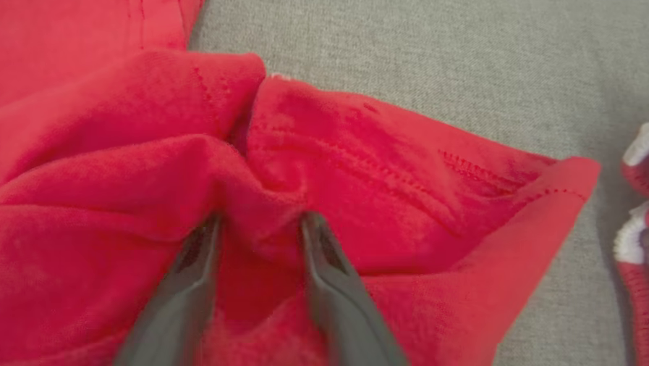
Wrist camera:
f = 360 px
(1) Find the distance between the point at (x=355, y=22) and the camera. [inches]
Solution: 5.3 in or so.
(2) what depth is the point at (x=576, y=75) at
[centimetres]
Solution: 14.5 cm, roughly.
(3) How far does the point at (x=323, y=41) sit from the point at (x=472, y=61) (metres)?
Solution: Somewhere around 0.054 m.
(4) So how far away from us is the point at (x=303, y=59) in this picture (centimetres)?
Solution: Its depth is about 12.4 cm.
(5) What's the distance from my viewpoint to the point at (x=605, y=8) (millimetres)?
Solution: 166 mm.
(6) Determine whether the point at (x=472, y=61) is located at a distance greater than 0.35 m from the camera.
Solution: no
